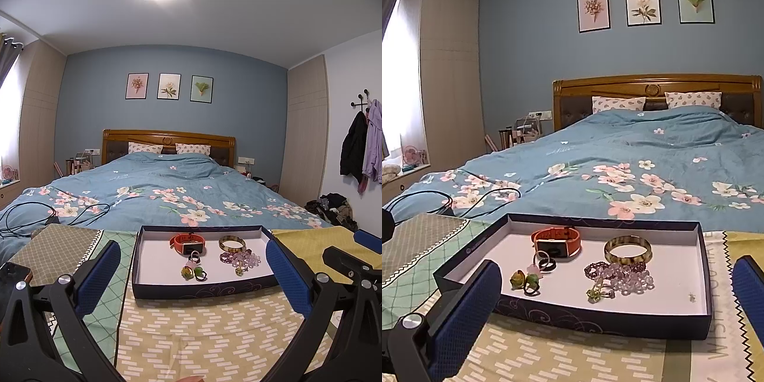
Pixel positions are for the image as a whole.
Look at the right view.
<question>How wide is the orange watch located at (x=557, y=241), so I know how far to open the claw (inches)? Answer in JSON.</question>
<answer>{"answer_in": 2.5}</answer>
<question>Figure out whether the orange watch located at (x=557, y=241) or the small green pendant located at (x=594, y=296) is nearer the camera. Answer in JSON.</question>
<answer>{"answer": "small green pendant"}</answer>
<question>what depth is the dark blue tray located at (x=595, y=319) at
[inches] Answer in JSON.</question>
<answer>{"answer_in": 9.1}</answer>
